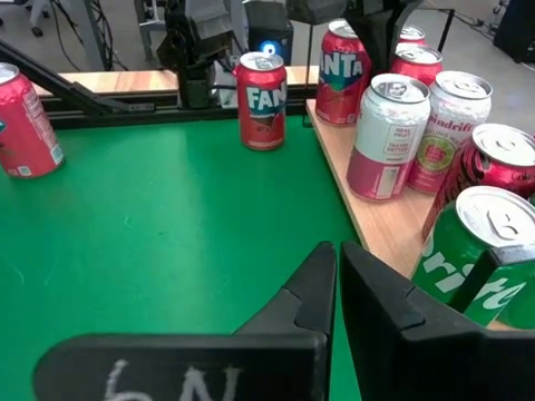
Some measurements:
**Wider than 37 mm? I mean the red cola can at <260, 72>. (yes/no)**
yes

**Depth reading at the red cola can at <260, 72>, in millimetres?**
440 mm

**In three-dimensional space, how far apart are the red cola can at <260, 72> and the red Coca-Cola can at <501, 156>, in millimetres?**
293 mm

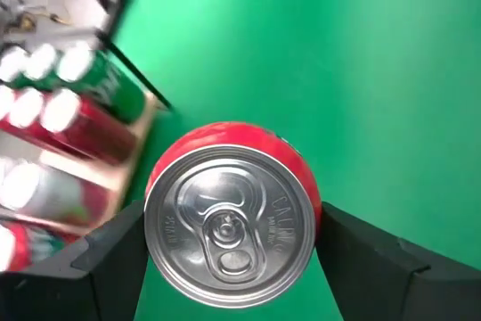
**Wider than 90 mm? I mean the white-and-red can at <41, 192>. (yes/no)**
no

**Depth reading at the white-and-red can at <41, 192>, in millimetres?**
320 mm

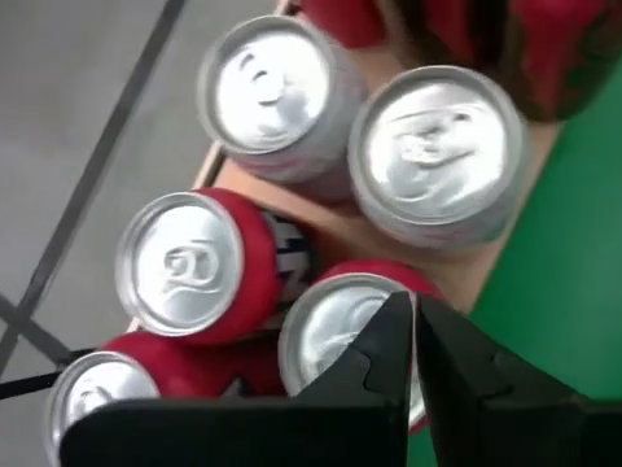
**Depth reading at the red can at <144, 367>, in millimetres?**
156 mm

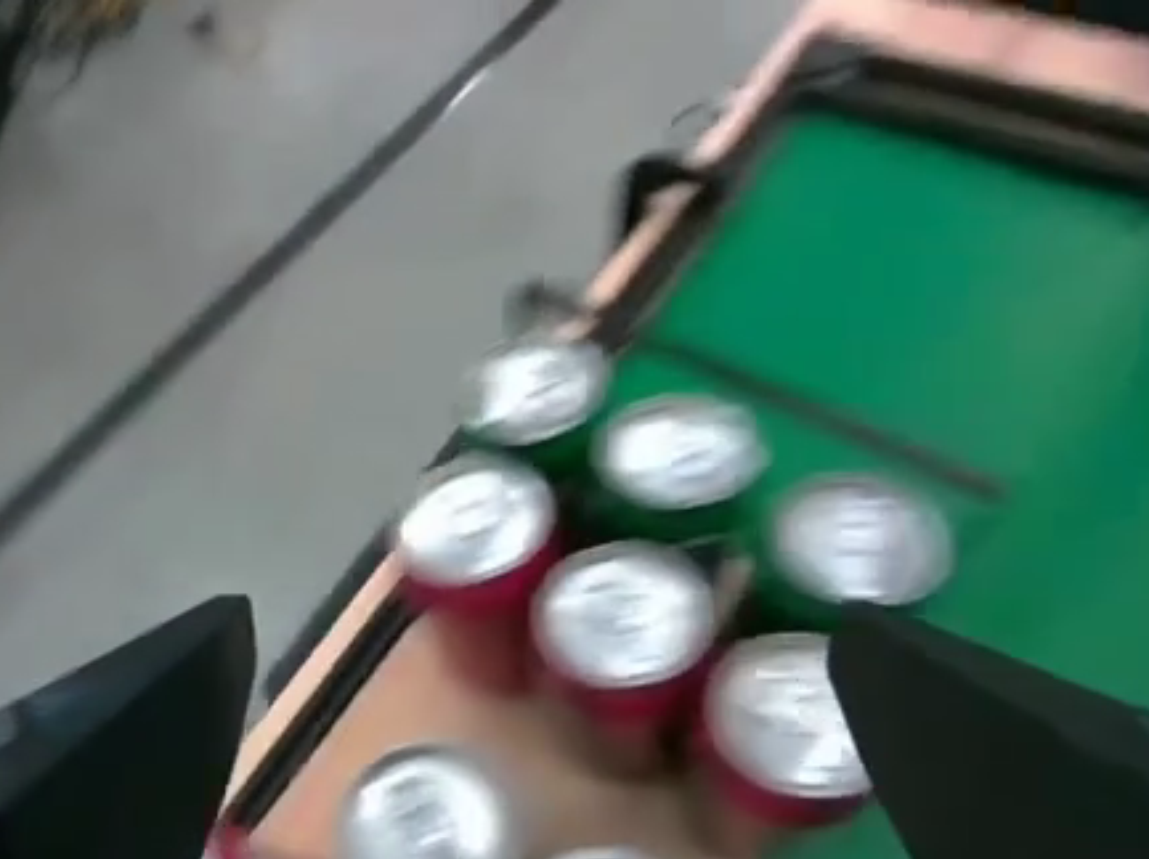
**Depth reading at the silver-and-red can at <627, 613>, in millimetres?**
295 mm

